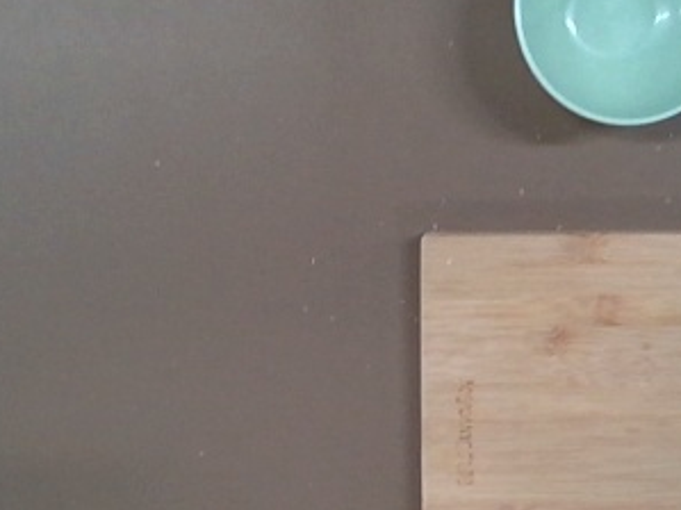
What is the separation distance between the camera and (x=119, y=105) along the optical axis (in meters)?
0.535

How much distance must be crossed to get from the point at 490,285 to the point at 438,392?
0.072 m

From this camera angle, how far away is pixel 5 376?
56.6cm

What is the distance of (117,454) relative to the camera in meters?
0.567

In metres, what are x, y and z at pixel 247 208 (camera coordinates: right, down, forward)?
(-0.054, -0.027, 0.536)

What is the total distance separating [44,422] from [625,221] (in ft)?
1.249

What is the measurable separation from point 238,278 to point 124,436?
0.127 m

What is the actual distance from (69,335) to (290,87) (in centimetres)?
20.4

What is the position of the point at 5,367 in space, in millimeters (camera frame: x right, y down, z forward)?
(-207, 71, 566)

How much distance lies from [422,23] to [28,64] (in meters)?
0.228

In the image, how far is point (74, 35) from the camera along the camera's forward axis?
532 mm

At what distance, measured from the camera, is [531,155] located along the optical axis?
0.514 meters

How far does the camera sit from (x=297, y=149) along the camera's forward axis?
1.733 feet

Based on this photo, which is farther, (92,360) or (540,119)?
(92,360)

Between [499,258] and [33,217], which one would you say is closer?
[499,258]

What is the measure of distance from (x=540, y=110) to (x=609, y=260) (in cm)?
9.6

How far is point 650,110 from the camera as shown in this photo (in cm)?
46.3

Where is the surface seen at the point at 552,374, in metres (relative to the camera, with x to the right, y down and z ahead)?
(0.127, 0.072, 0.517)

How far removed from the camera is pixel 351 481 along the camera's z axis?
1.815ft

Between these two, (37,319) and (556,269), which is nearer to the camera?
(556,269)

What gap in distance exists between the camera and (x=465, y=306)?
0.517m
